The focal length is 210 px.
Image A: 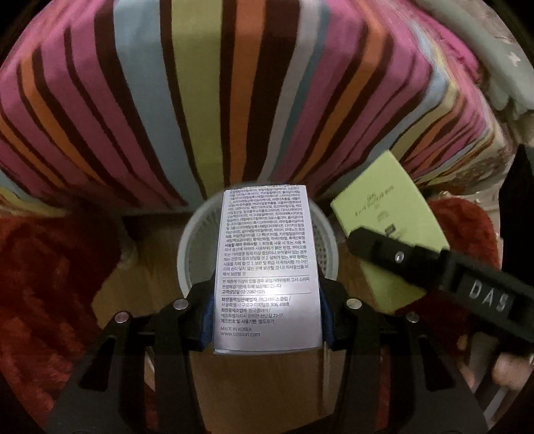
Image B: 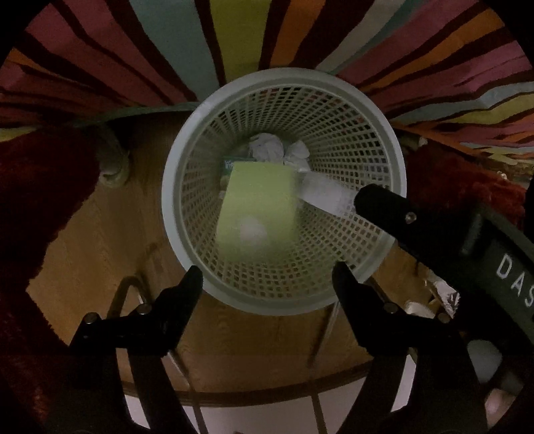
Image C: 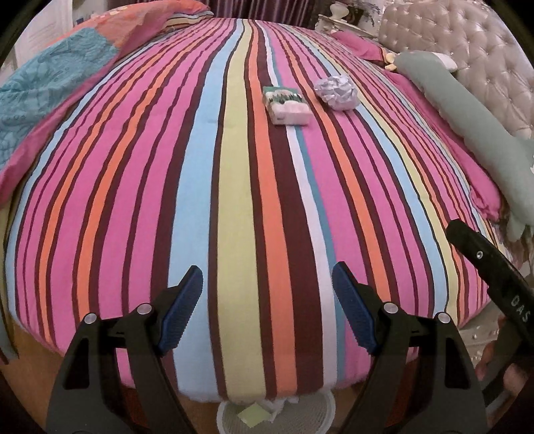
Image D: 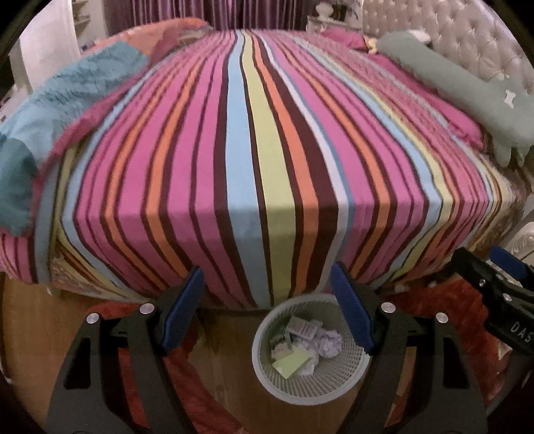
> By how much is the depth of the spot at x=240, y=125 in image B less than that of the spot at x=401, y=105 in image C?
18.8 cm
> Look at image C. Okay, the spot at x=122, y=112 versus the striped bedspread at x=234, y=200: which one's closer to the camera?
the striped bedspread at x=234, y=200
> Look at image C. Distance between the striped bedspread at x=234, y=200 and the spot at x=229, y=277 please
6.8 cm
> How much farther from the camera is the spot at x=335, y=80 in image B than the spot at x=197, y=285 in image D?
4.9 cm
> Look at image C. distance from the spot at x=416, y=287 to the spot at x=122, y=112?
44.9 cm
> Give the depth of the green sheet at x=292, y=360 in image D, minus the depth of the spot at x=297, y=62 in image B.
27.7 cm
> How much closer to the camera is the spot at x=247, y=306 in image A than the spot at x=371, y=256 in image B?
14.1 cm
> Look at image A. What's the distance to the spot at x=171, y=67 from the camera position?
9.8 cm
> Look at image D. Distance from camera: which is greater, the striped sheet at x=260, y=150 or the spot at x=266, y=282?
the spot at x=266, y=282
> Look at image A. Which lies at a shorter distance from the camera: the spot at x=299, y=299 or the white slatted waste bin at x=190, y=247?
the spot at x=299, y=299
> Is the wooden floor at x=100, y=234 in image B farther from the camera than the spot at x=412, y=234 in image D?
yes
